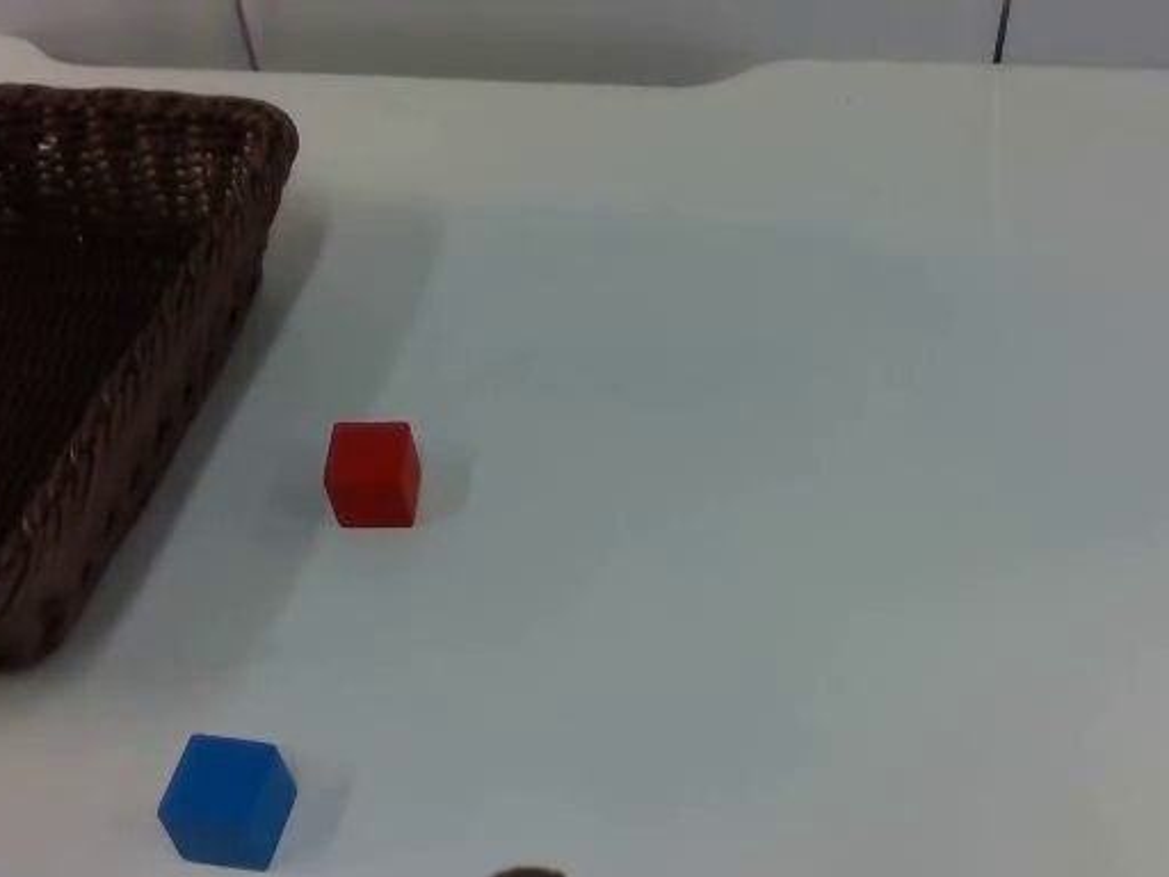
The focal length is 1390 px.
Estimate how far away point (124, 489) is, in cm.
50.3
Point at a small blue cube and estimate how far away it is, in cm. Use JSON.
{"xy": [229, 800], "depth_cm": 42.4}
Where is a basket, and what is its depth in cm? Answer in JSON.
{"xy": [58, 346], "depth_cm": 59.4}
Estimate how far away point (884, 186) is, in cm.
66.5
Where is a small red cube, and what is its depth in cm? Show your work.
Pixel: (371, 471)
Opposite edges: (373, 421), (373, 528)
Span in pixels = 528 - 421 = 107 px
True span ≈ 4.1 cm
Distance from the camera = focal length × true span / span in pixels = 1390 × 4.1 / 107 = 53.3 cm
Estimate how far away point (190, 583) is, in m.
0.520
